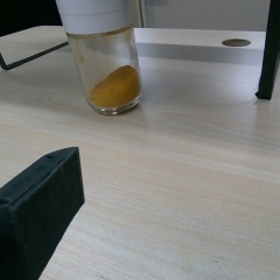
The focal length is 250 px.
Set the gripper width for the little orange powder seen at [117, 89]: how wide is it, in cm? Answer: Just about 3.4 cm.
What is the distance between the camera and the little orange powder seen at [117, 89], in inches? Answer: I'd estimate 10.6 in.
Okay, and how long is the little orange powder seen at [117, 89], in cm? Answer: I'd say 5.5 cm.
